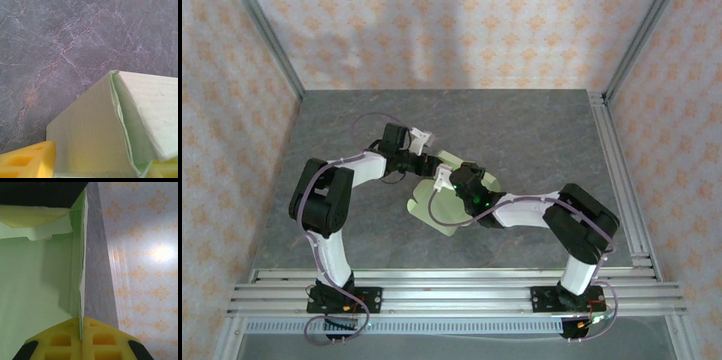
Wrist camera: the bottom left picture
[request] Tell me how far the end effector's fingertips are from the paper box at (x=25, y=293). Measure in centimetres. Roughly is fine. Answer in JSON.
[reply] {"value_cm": 8}
